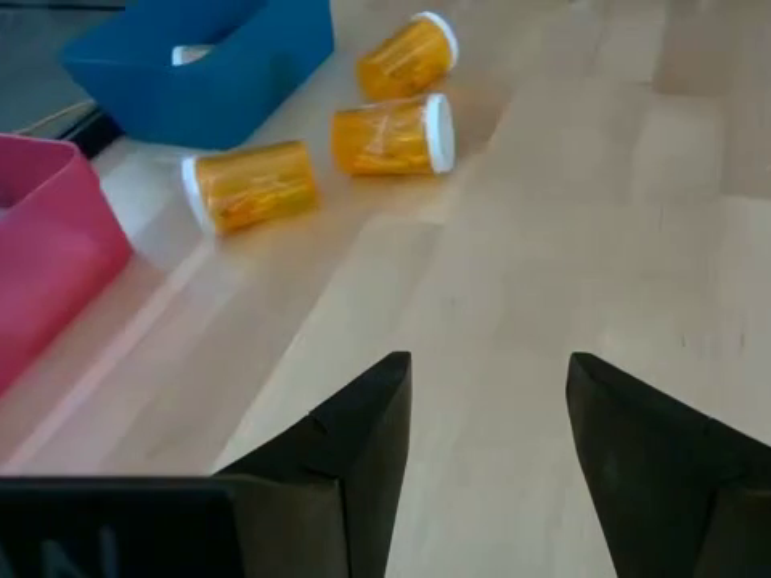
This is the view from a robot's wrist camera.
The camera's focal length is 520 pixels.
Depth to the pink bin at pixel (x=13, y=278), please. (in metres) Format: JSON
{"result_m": 0.247}
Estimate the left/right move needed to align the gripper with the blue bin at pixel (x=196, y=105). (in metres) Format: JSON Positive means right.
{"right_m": -0.176}
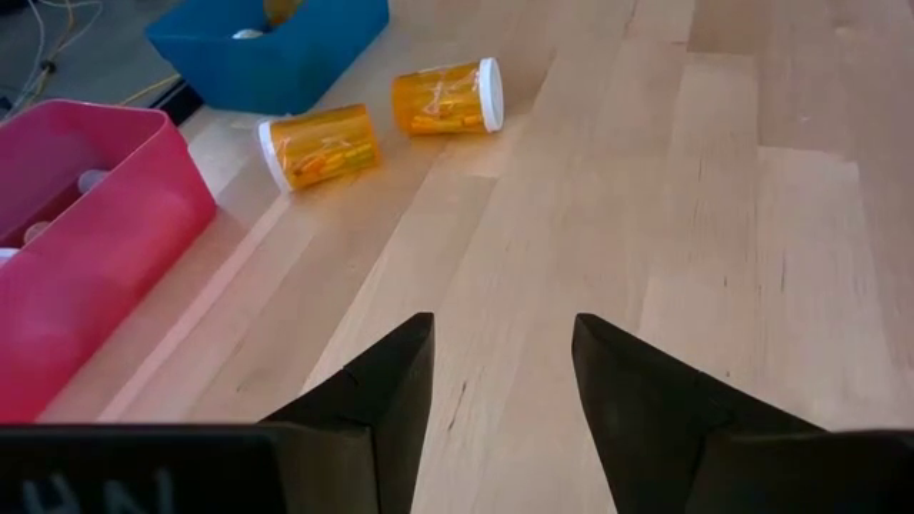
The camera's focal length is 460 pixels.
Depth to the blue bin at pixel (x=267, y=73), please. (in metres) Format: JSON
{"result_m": 0.343}
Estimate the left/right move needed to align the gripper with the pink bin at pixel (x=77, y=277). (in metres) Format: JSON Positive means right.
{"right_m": -0.206}
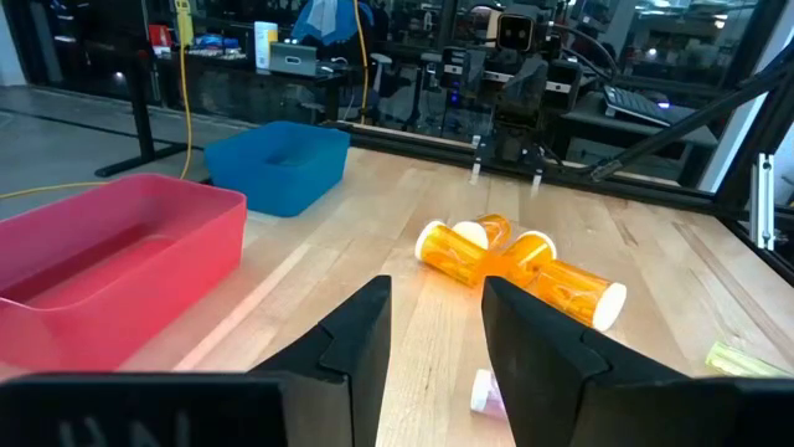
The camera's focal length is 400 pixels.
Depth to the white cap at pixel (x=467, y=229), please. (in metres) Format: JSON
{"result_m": 0.418}
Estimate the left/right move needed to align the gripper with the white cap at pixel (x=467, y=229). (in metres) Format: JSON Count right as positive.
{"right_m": 0.058}
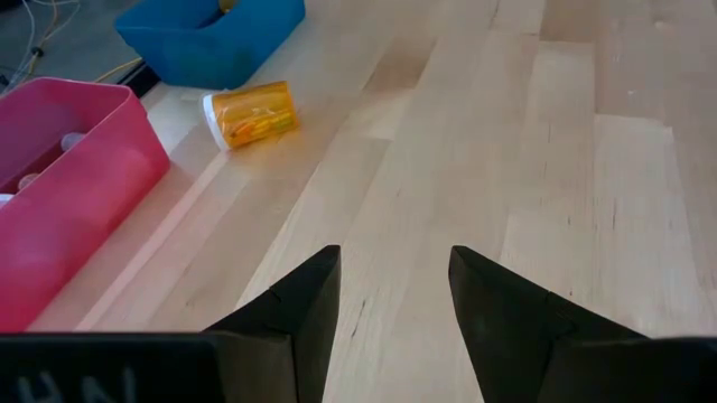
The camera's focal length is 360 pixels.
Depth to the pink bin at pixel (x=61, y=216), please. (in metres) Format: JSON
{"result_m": 0.233}
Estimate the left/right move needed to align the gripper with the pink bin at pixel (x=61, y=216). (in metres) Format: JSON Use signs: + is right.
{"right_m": -0.206}
